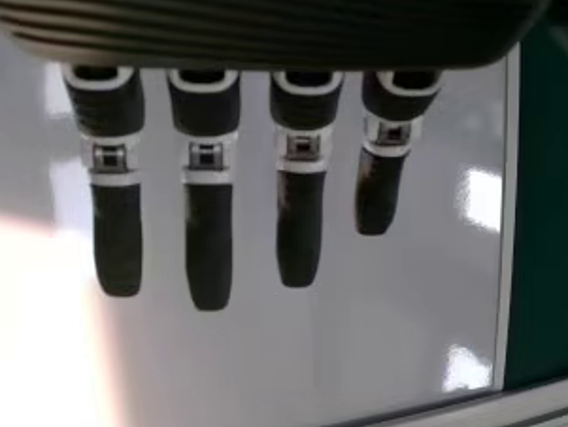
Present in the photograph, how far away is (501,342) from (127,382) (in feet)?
1.035

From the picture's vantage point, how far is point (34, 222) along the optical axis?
0.484 metres

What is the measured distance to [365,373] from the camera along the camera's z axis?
1.927 ft

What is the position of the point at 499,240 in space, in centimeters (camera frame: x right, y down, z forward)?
(17.5, 2.2, 58.8)

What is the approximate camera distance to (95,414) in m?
0.533

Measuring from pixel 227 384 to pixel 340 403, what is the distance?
0.098 meters

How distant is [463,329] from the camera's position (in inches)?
23.63

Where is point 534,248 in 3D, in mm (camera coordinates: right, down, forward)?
(212, 29, 605)

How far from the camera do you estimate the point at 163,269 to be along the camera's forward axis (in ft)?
1.716

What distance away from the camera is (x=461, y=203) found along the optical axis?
567mm

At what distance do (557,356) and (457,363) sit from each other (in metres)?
0.114

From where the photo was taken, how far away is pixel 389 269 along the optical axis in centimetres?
56.6

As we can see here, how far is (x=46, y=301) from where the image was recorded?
1.641 ft

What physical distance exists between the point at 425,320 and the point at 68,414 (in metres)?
0.289

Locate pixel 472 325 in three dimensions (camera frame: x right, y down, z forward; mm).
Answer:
(157, 94, 602)

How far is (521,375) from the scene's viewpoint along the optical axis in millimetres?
639

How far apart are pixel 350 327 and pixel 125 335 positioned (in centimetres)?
17.3

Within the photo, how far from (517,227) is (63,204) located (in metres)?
0.358
